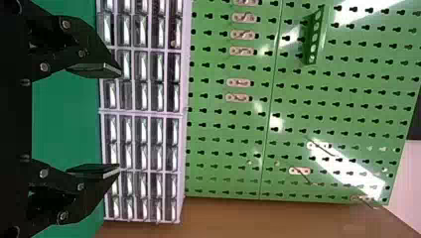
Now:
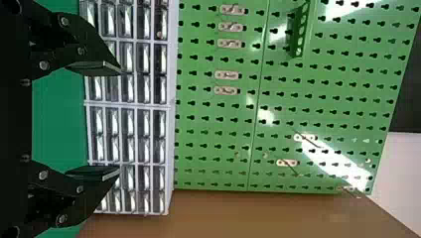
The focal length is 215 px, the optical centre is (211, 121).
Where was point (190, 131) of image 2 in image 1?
[201, 138]
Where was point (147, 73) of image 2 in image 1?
[161, 82]
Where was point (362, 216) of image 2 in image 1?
[380, 228]
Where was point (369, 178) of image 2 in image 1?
[386, 188]
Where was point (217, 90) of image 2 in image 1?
[229, 98]
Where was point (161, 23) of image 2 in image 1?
[175, 32]
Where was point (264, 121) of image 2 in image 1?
[276, 129]
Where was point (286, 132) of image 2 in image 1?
[299, 140]
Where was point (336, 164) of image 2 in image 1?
[350, 172]
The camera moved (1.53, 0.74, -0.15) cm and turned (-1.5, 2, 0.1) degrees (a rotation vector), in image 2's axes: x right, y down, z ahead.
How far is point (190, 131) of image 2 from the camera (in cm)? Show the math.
Same point in image 1: (201, 138)
Lens distortion: small
Corrected for the turn = (201, 138) rotated by (1.5, -2, -0.1) degrees = (194, 132)
Shift in x = 194 - 190 = 4 px, too small to triangulate
Depth by eye ≈ 83.9 cm
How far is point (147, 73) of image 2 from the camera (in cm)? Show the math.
Same point in image 1: (161, 82)
Lens distortion: small
Corrected for the turn = (161, 82) rotated by (1.5, -2, -0.1) degrees = (153, 76)
Shift in x = 153 - 147 = 6 px, too small to triangulate
Depth by eye ≈ 60.0 cm
